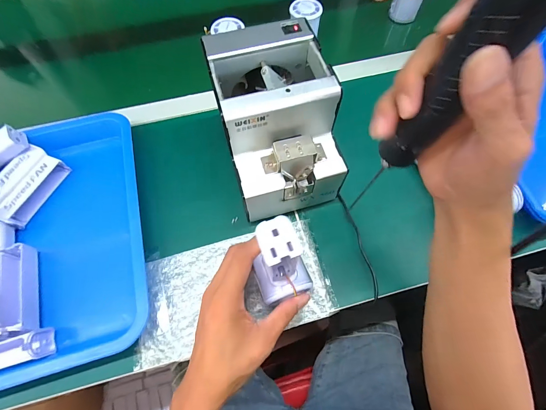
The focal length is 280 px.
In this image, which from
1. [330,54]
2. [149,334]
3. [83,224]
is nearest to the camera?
[149,334]

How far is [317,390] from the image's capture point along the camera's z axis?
1.598ft

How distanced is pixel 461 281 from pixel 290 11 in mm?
508

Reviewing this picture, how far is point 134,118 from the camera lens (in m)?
0.45

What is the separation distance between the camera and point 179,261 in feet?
1.15

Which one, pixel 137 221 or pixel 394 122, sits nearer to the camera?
pixel 394 122

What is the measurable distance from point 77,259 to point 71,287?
37mm

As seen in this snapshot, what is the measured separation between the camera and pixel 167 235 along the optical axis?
0.38 meters

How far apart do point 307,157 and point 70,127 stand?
0.36 m

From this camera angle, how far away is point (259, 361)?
0.26 m

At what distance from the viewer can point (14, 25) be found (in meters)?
0.78

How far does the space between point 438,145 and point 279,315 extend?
20.8cm

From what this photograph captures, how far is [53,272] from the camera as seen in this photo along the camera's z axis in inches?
13.89

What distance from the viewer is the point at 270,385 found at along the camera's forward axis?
0.52 m

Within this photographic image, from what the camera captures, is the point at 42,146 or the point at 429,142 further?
the point at 42,146

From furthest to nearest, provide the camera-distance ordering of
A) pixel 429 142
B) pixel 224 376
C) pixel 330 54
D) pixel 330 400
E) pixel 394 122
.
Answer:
1. pixel 330 54
2. pixel 330 400
3. pixel 224 376
4. pixel 429 142
5. pixel 394 122

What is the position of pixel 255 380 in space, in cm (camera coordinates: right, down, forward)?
(-3.2, 32.5, 51.8)

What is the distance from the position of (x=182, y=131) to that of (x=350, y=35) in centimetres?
76.1

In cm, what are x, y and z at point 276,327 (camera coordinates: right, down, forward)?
(0.3, 11.9, 27.0)

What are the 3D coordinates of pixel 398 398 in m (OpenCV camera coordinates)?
(0.210, 0.324, 0.467)

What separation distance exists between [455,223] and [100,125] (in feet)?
1.53

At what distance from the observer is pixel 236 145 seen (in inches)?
12.71

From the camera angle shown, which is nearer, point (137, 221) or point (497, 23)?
point (497, 23)
